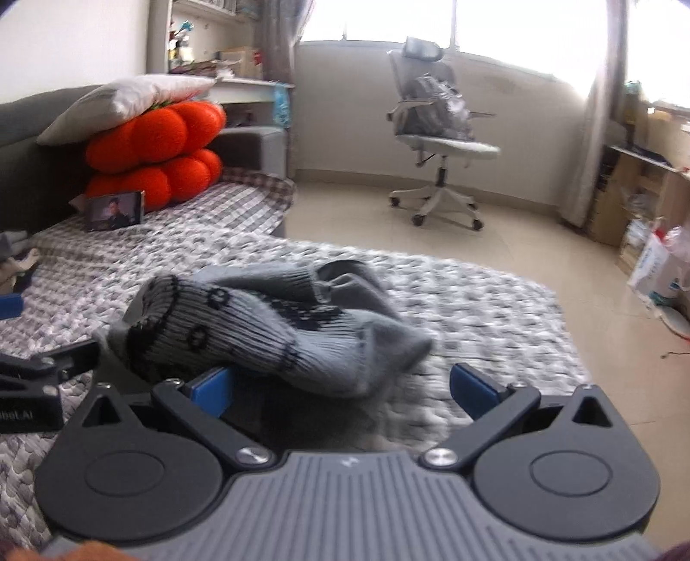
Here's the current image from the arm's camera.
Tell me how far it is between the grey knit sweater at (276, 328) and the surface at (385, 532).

about 4.8 in

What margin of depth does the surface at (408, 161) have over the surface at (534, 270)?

about 31.2 in

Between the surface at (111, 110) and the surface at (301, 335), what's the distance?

about 25.6 in

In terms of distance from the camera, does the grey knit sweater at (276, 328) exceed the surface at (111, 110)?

no

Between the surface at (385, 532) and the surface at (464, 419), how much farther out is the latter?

about 6.5 in

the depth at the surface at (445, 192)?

about 69.1 in

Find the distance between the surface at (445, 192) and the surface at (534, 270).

about 28.0 in

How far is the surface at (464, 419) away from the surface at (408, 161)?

about 85.8 in

